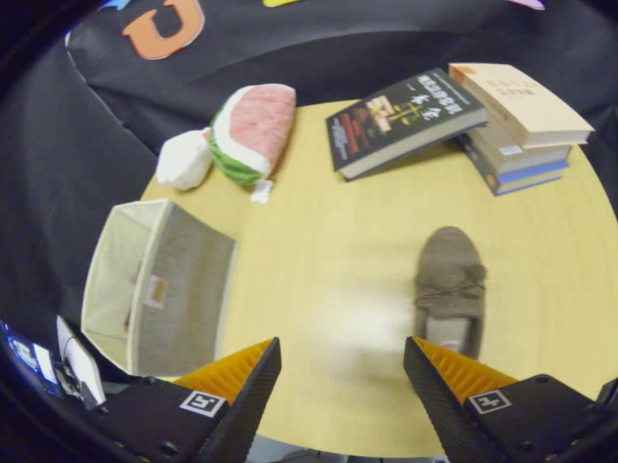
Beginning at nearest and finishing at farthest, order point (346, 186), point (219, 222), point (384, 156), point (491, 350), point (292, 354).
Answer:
point (491, 350), point (292, 354), point (384, 156), point (346, 186), point (219, 222)

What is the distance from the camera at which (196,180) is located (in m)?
0.55

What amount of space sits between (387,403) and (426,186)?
1.220 feet

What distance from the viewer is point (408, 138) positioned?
1.077ft

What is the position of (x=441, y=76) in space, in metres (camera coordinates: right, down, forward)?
(0.217, -0.320, 0.316)

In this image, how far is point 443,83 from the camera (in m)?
0.31

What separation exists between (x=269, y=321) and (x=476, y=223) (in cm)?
34.8

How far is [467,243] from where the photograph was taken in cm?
25.1

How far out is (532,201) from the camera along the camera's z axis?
11.24 inches

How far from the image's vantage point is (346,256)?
35.6 centimetres

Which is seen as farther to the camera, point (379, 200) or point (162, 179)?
point (162, 179)

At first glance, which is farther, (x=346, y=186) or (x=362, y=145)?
(x=346, y=186)

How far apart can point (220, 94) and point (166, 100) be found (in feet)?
0.80

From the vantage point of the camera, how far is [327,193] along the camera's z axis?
0.43 m

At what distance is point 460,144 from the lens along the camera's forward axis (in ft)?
1.23

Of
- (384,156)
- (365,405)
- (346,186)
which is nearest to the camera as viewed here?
(365,405)

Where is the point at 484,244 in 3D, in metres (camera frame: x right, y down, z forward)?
(0.243, 0.021, 0.289)

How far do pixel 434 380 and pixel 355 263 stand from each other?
0.27 metres

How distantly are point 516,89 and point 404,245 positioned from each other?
0.38m

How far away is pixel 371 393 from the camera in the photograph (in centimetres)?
24.3

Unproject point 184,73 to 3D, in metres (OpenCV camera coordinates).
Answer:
(-0.442, -0.583, 0.581)

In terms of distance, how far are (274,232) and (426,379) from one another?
0.36m

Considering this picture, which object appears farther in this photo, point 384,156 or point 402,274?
point 384,156
